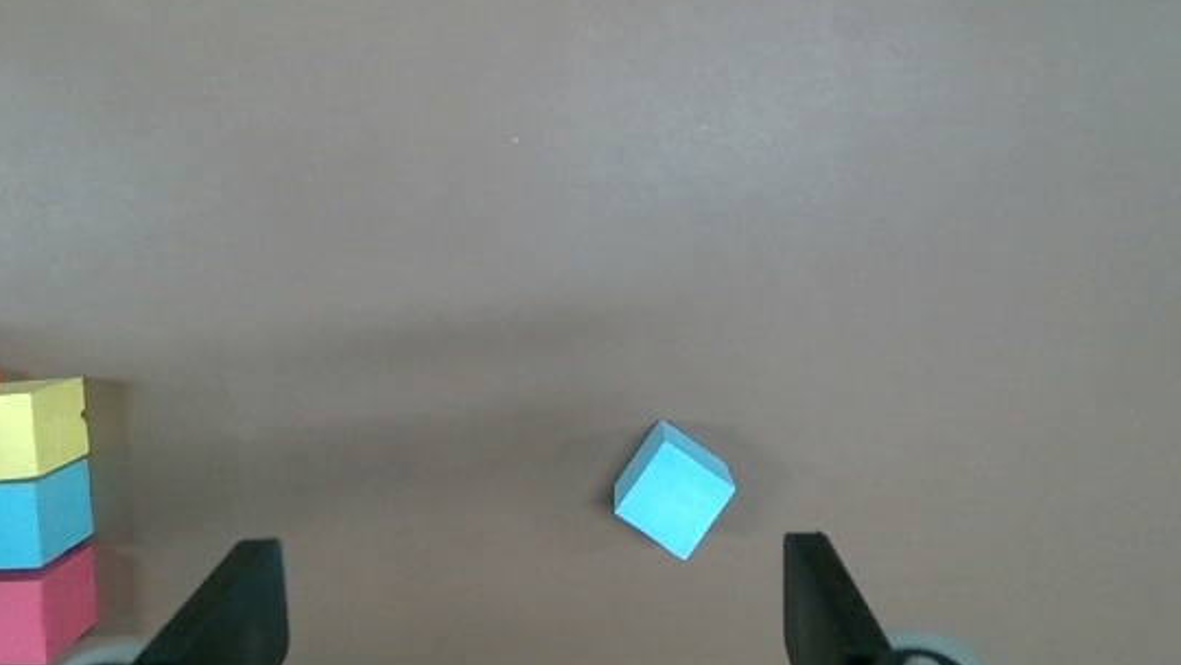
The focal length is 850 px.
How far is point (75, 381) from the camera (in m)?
0.623
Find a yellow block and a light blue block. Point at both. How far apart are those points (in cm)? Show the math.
Yellow block: at (7, 429), depth: about 57.0 cm
Light blue block: at (22, 523), depth: about 57.1 cm
Gap across the image: about 6.5 cm
Depth gap = 57.1 - 57.0 = 0.1 cm
Straight-line distance = sqrt(gap across the image^2 + depth gap^2) = sqrt(6.5^2 + 0.1^2) = 6.5 cm
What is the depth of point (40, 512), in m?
0.577
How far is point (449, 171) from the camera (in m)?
0.619
